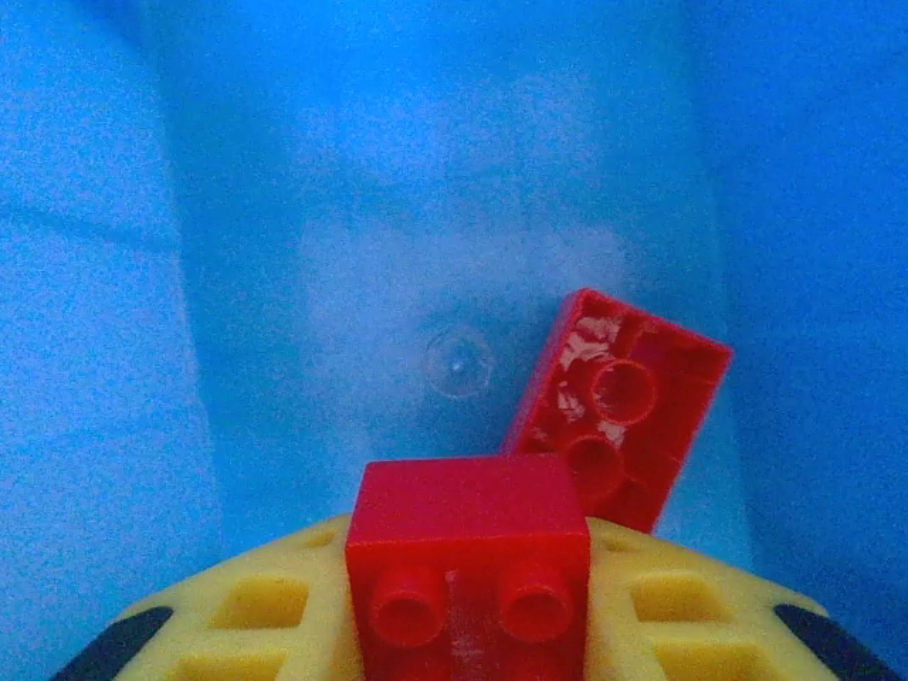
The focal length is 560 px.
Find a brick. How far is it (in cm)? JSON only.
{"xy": [470, 546], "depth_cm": 6.7}
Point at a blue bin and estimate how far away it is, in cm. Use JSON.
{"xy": [114, 356], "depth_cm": 11.0}
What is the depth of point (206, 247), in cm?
13.3
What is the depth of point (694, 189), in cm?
12.9
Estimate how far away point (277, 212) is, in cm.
13.2
